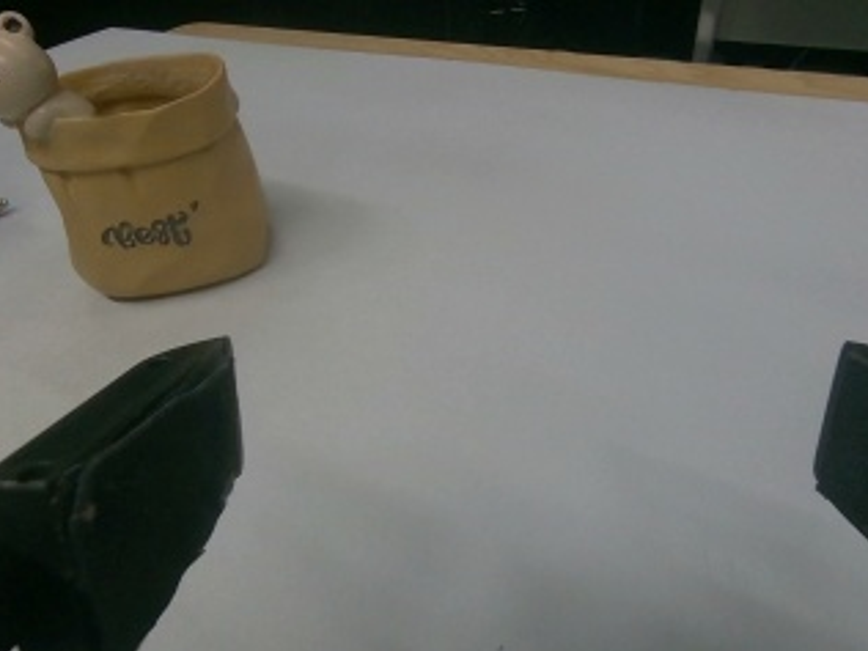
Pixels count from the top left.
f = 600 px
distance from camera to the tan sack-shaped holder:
0.21 m
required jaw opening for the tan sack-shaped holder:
0.07 m
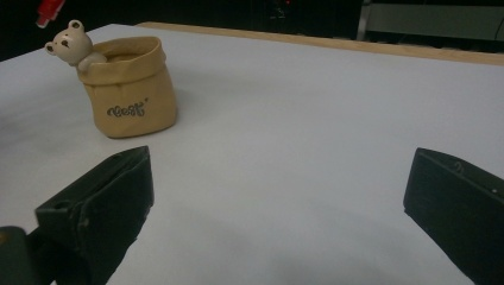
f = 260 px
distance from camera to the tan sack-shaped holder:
0.22 m
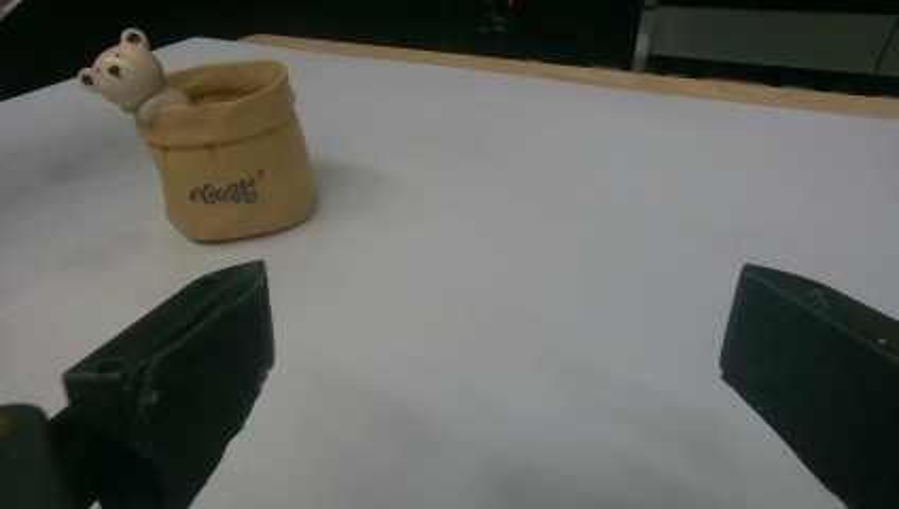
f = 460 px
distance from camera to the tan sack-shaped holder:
0.22 m
